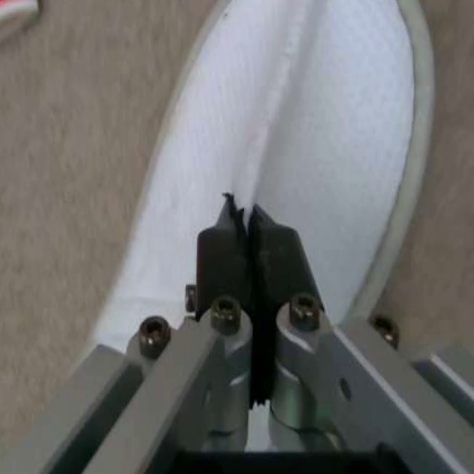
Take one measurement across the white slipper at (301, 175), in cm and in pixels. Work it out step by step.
True span ≈ 11.5 cm
Endpoints: (163, 129), (411, 212)
Span in pixels = √((411 − 163)² + (212 − 129)²) = 262 px
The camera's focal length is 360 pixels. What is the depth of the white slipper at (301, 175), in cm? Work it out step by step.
Depth = focal length × true span / span in pixels = 360 × 11.5 / 262 = 15.8 cm
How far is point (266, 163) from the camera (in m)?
0.14
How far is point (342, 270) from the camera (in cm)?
14.2
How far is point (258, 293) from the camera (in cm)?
10.2
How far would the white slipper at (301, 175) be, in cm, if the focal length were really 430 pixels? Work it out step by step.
Depth = focal length × true span / span in pixels = 430 × 11.5 / 262 = 18.9 cm
